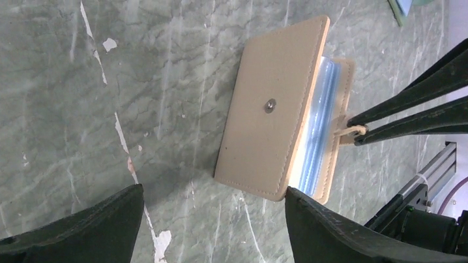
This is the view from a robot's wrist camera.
Prompt: Is 30 mm more than the distance from the fingertips to the beige wallet?
Response: No.

